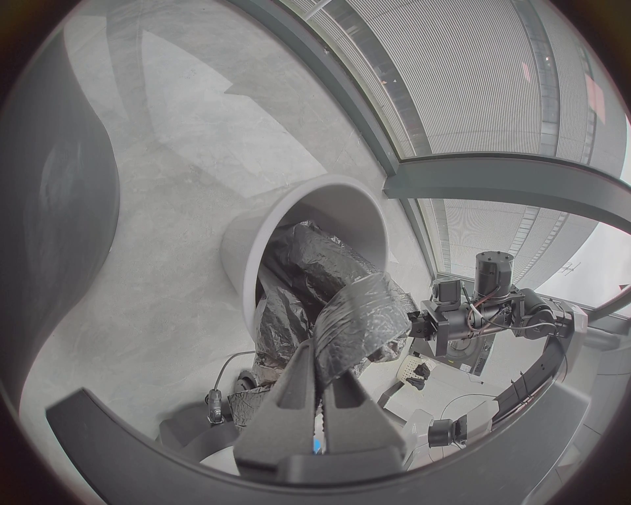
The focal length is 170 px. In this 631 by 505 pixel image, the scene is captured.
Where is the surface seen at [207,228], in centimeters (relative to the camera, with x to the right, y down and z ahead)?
(-20.4, -4.4, 28.6)

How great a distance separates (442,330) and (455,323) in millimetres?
44

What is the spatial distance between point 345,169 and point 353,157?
0.069 metres

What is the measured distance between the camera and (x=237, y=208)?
317 mm

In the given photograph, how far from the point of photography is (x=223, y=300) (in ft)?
1.060

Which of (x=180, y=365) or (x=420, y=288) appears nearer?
(x=180, y=365)

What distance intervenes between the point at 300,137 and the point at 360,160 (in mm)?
255

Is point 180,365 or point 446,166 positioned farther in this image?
point 446,166

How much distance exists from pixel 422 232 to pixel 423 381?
4.687 ft

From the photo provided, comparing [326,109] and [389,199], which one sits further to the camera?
[389,199]

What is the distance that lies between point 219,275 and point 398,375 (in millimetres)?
2015

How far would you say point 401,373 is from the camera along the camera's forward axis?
1.424m

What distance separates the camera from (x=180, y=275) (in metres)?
0.262

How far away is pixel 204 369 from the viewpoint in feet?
0.998

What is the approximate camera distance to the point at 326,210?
0.252m

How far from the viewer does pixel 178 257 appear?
257 millimetres

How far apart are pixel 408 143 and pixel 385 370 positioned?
1.615 m

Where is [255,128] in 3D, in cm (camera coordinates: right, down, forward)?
(-13.2, -26.9, 30.5)

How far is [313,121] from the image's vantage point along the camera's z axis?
1.285ft

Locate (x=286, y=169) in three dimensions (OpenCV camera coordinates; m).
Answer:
(-0.070, -0.196, 0.372)

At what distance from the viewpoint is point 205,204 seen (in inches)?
10.83

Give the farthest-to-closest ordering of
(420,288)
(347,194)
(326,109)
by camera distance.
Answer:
1. (420,288)
2. (326,109)
3. (347,194)

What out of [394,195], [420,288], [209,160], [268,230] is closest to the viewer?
[268,230]
